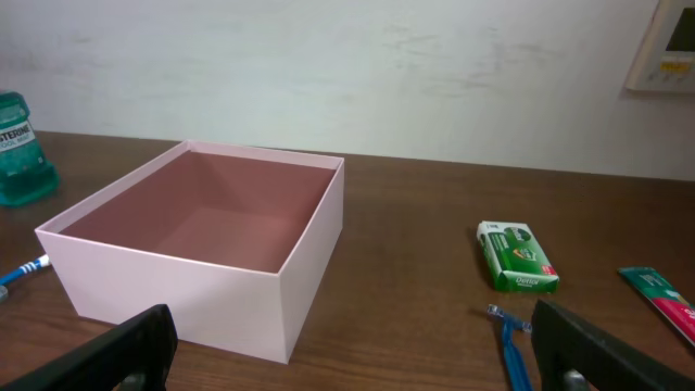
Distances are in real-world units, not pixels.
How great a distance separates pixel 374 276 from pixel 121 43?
1.911 feet

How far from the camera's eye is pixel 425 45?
53.1 centimetres

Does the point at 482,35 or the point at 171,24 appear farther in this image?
the point at 171,24

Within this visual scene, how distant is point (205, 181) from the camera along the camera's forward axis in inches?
17.38

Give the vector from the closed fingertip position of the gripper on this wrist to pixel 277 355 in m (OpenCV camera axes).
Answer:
(-0.051, 0.088, 0.173)

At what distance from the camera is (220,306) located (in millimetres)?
260

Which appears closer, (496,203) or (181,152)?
(181,152)

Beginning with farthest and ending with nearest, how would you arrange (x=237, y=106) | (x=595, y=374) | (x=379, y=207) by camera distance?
(x=237, y=106)
(x=379, y=207)
(x=595, y=374)

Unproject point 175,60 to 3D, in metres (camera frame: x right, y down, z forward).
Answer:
(-0.288, -0.228, 0.597)

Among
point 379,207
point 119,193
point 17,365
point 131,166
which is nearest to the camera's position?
point 17,365

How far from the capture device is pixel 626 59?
0.50 meters

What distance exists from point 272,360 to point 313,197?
0.20 m

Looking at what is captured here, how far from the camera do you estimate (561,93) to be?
539 millimetres

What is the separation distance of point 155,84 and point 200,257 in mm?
404

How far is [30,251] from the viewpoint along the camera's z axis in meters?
0.38

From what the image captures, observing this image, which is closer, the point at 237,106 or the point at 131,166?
the point at 131,166

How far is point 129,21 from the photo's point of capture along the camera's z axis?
0.57 m

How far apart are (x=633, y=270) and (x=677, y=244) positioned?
0.12 metres

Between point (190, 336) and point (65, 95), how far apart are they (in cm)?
62.7

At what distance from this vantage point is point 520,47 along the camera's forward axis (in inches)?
20.27

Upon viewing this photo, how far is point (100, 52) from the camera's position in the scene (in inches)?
23.91

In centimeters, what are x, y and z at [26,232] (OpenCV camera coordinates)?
(-36.8, 4.5, 40.4)

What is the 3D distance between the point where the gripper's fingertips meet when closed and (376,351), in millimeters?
211

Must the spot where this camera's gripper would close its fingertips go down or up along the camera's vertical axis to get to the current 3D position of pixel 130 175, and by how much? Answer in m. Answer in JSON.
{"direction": "up", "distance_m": 0.053}

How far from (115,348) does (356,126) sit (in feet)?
1.85

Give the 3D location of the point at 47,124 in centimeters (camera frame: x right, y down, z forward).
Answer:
(-59.4, -13.9, 69.7)

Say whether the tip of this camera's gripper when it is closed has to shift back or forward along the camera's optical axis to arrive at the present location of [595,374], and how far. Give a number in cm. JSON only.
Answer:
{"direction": "back", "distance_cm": 3.0}
